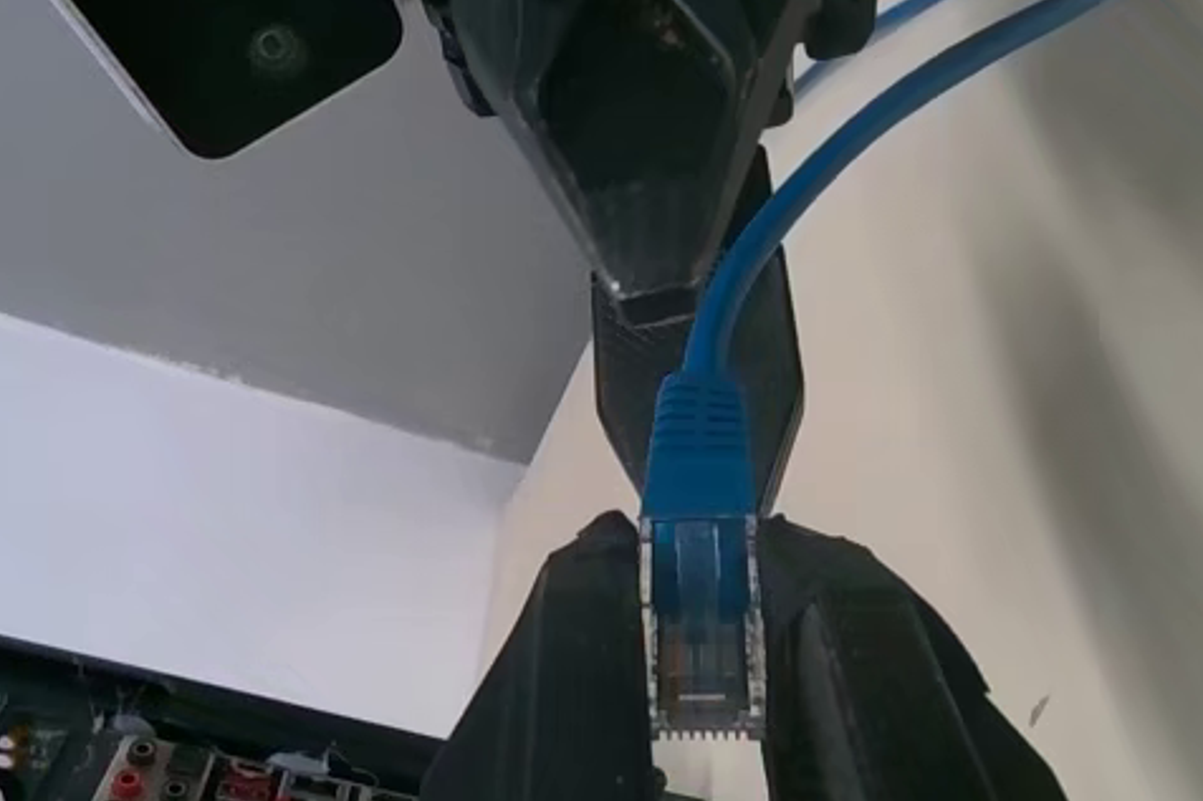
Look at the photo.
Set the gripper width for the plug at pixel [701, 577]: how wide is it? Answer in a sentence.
The plug at pixel [701, 577] is approximately 1.0 cm in width.
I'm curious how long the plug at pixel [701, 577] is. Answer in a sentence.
The estimate for the length of the plug at pixel [701, 577] is 3.6 cm.
